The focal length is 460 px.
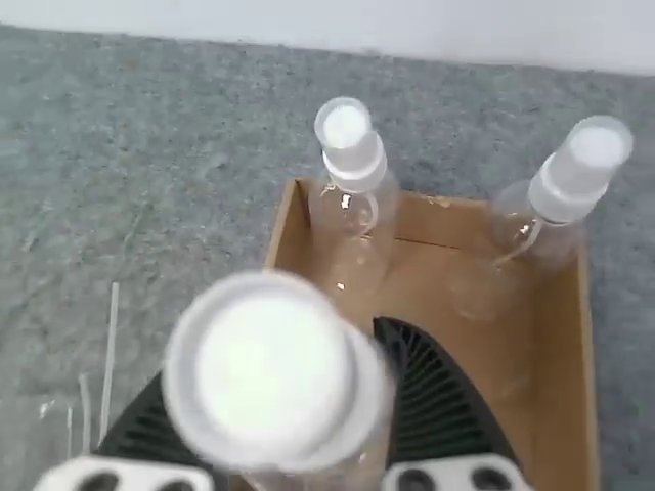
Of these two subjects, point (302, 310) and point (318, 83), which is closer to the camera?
point (302, 310)

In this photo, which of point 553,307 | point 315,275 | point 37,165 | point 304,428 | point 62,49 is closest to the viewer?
point 304,428

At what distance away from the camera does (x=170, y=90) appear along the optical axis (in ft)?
1.139

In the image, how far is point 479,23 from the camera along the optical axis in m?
0.328

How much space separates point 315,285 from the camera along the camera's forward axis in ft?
0.893

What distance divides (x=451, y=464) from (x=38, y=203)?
1.044 ft

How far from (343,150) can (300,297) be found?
0.076m

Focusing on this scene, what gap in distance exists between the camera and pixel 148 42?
0.371 m

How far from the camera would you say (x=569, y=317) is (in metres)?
0.216

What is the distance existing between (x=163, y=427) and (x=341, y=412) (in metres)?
0.033

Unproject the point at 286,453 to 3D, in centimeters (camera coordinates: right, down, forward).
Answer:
(-0.8, 3.3, 7.4)

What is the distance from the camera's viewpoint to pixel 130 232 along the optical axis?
292 mm

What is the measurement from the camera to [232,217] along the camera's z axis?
0.296 m

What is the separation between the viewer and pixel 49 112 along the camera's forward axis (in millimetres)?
340

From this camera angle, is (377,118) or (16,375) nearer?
(16,375)

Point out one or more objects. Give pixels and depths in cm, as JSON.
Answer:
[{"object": "capped bottle", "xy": [267, 368], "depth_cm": 7.6}, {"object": "cardboard box", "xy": [289, 220], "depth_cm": 24.0}, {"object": "standing bottle", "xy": [348, 195], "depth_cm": 18.0}]

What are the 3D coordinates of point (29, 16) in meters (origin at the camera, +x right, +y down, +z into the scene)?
(-0.251, -0.187, 0.372)

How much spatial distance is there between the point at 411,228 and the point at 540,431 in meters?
0.124
